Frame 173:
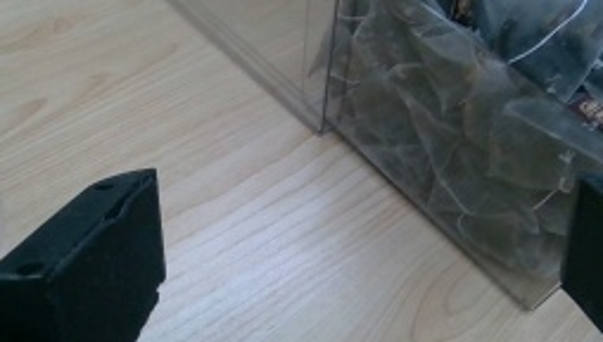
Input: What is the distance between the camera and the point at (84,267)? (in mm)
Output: 71
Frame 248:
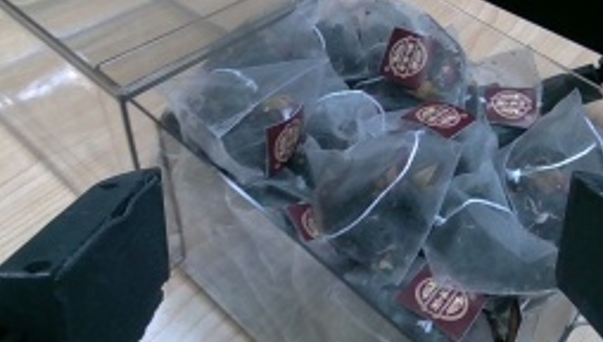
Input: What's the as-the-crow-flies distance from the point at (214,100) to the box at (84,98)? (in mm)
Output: 49
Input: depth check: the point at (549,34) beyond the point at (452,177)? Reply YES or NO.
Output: YES
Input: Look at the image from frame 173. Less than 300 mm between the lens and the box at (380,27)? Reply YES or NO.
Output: YES
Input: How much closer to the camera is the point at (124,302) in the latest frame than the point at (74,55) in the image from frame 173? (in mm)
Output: 227
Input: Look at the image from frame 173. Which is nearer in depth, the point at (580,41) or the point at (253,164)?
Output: point at (580,41)
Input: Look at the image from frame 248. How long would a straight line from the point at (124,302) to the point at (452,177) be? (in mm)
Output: 117
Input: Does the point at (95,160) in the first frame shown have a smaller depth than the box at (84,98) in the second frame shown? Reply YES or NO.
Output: NO
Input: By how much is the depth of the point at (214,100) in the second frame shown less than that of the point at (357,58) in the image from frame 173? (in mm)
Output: 65
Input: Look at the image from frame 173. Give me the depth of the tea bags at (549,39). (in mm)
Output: 183
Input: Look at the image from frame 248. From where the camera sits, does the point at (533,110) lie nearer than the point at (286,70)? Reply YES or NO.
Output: NO
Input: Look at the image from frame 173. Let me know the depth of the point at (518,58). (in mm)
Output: 183
